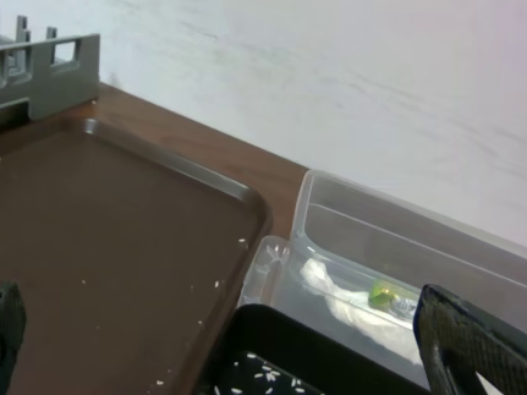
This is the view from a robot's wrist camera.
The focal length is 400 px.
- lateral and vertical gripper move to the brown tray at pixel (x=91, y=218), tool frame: 0.12 m to the left, then 0.12 m down
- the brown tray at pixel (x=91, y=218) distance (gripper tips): 0.31 m
